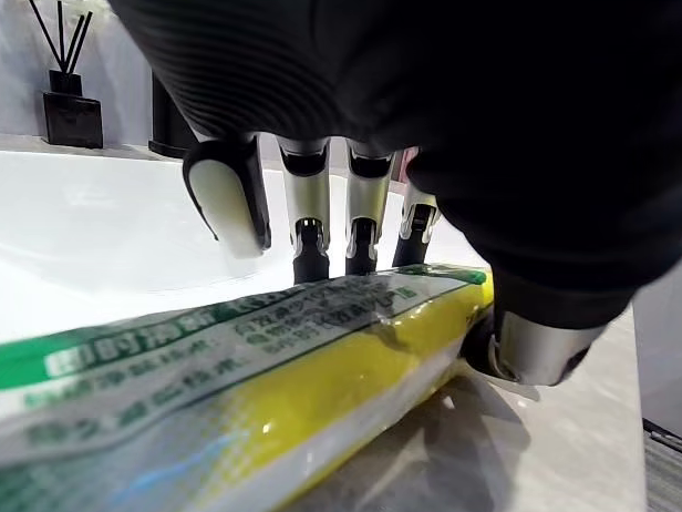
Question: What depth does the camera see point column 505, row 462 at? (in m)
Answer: 0.074 m.

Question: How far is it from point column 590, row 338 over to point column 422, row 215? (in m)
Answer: 0.066 m.

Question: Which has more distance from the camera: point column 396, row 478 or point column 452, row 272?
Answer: Point column 452, row 272.

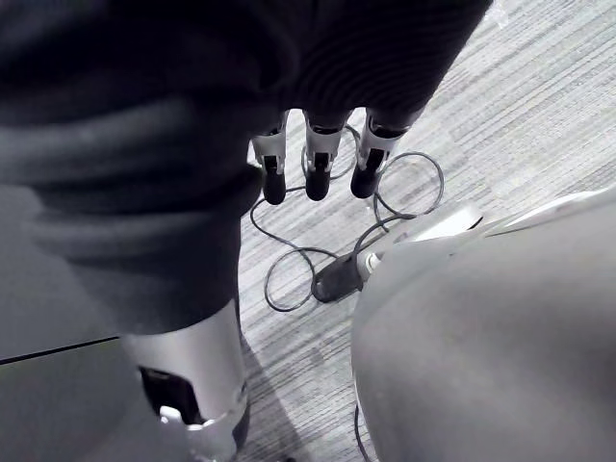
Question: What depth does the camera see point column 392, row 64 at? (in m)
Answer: 0.068 m.

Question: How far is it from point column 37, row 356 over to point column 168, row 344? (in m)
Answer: 0.299 m.

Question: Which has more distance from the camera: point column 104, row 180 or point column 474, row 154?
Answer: Point column 474, row 154.

